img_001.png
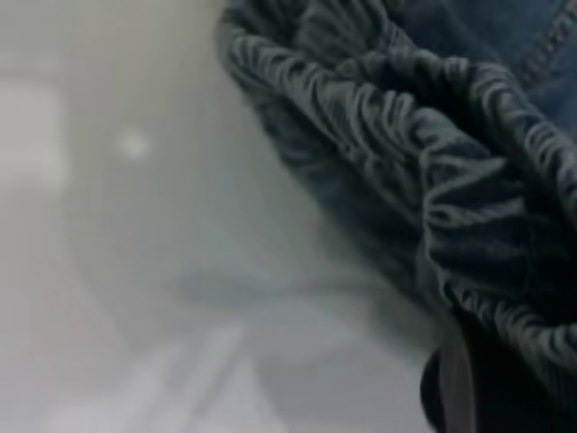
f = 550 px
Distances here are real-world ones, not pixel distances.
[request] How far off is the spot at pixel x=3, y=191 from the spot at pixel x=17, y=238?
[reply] 1.4 cm.
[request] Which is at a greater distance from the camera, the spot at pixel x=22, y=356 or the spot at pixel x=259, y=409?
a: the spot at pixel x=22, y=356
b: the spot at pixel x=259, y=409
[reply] b
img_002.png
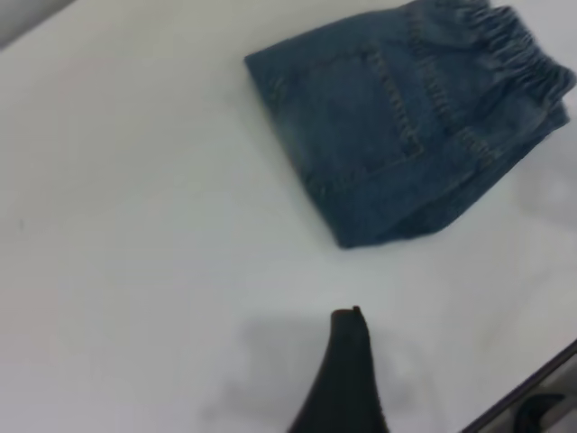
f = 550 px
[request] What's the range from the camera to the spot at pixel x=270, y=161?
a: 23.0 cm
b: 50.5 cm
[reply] b
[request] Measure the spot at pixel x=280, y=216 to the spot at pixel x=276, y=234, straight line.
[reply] 1.6 cm.
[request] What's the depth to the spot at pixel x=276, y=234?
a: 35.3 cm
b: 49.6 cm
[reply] b
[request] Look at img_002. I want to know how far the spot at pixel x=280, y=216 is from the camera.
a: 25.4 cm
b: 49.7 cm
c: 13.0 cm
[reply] b
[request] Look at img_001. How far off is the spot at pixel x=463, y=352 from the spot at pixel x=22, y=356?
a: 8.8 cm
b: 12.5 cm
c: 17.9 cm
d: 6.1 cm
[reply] b
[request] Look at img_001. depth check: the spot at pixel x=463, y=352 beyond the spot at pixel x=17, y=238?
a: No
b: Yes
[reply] a
